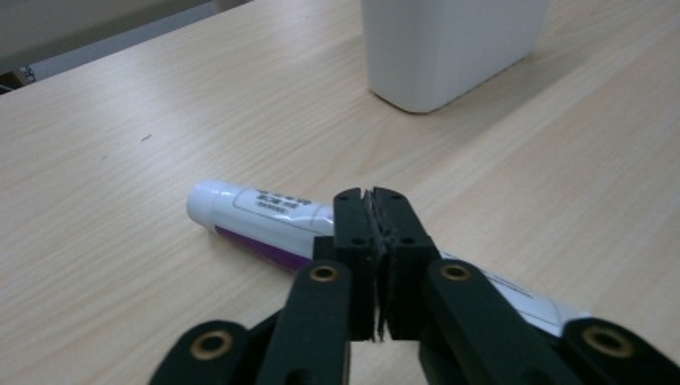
Operator: Is point [98, 28] less than 930 millimeters away from where the picture was taken?
(A) No
(B) Yes
Robot: (A) No
Operator: Is point [509, 190] less than 110 millimeters away from where the picture was taken?
(A) Yes
(B) No
Robot: (B) No
Operator: Is point [161, 154] less than 200 millimeters away from where the picture was taken?
(A) No
(B) Yes
Robot: (A) No
